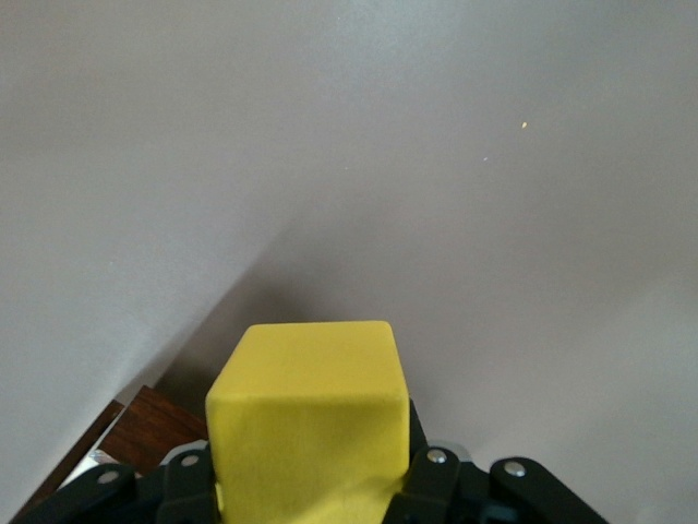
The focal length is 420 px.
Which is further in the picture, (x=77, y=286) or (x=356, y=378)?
(x=77, y=286)

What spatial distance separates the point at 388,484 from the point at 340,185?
0.327 m

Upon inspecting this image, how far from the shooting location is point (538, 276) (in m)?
0.438

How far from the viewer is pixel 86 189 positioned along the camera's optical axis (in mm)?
399

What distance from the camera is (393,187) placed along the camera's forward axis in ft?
1.331

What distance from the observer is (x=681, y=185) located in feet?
1.342

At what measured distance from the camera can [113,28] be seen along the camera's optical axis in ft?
1.173

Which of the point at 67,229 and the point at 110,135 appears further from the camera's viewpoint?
the point at 67,229

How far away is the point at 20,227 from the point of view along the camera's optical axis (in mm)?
409

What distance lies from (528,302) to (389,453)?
387 mm

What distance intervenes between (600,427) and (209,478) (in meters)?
0.536

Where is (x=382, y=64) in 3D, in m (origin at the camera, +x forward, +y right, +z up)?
(0.371, 0.027, 0.175)

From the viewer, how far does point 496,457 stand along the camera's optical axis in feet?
1.684

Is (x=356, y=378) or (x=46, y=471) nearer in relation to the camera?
(x=356, y=378)

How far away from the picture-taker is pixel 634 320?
457 millimetres

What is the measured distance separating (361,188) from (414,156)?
58 mm

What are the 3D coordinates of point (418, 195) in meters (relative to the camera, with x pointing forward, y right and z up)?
(0.409, 0.064, 0.066)

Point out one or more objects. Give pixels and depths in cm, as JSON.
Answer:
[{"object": "yellow block", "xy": [308, 420], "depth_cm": 10.2}]
